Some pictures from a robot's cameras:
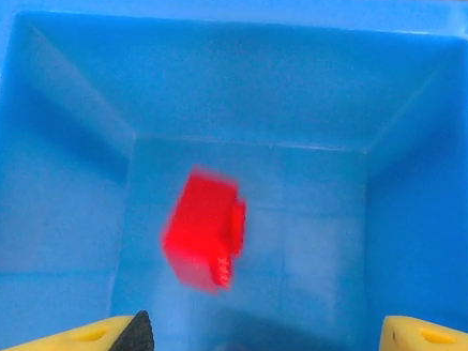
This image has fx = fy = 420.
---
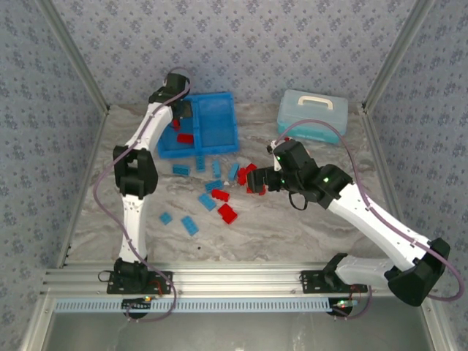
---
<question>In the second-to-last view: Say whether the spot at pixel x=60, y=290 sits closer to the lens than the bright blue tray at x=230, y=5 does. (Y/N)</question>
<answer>N</answer>
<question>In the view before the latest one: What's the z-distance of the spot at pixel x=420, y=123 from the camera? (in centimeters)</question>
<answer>14.6</answer>
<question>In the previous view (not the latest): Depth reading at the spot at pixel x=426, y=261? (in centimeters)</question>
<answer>13.4</answer>
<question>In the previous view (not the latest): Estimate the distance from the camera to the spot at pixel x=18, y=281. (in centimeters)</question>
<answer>13.3</answer>
